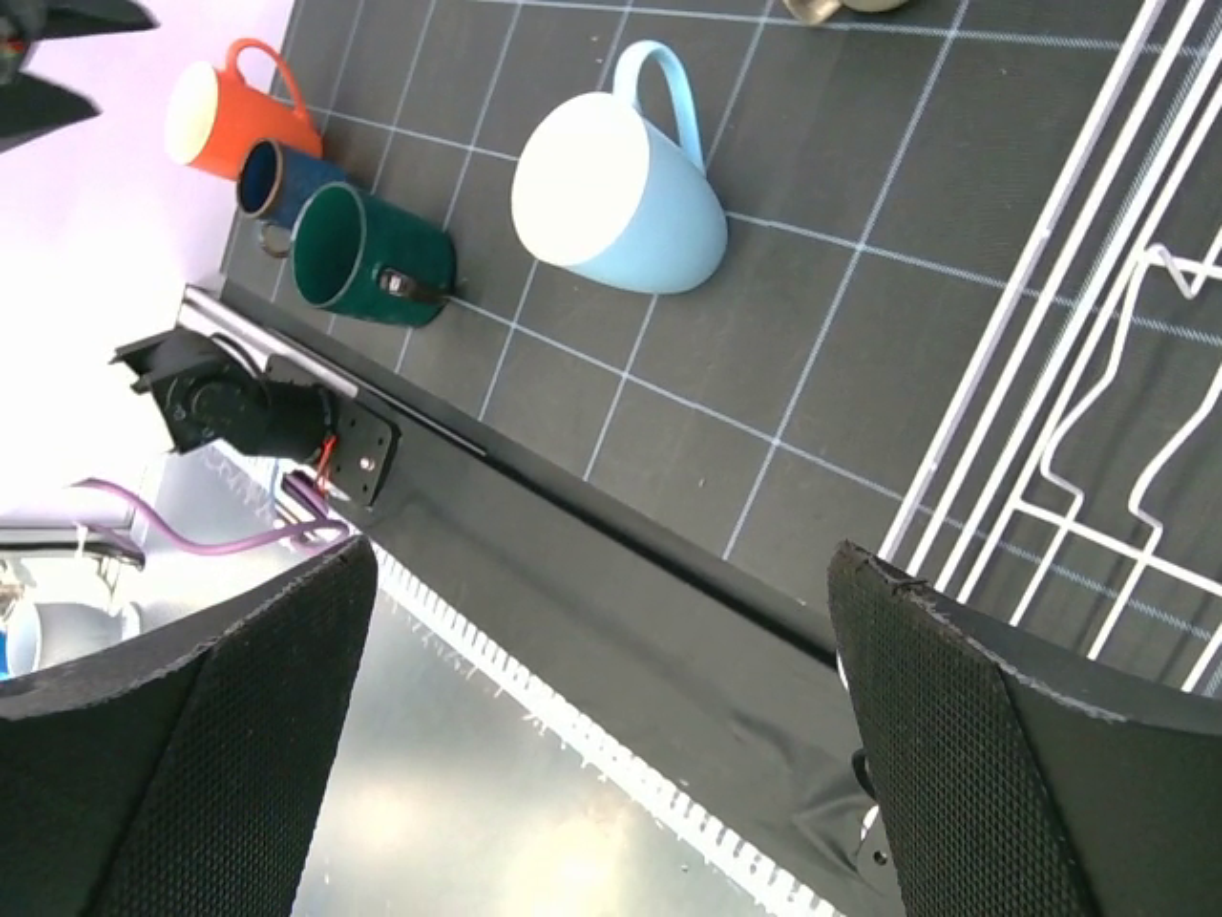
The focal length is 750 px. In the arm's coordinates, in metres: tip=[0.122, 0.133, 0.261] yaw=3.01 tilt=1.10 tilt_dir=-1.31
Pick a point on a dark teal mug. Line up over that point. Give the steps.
Dark teal mug: at (371, 262)
Spot straight below the gripper: (923, 541)
Error right in the picture ≈ -0.323 m
Error up in the picture ≈ 0.177 m
Picture right, in the arm's axes = (cos(yaw), sin(yaw)) = (cos(3.01), sin(3.01)) = (-0.991, 0.131)
Picture up, in the arm's axes = (-sin(yaw), cos(yaw)) = (-0.131, -0.991)
Move = error right × picture right + error up × picture up = -0.323 × (-0.991, 0.131) + 0.177 × (-0.131, -0.991) = (0.297, -0.218) m
Goal = tip + move = (0.122, 0.133) + (0.297, -0.218) = (0.419, -0.085) m
Distance to move = √(0.297² + (-0.218)²) = 0.368 m
Lined up before the move (within 0.02 m)? 0.368 ≥ 0.02, so no
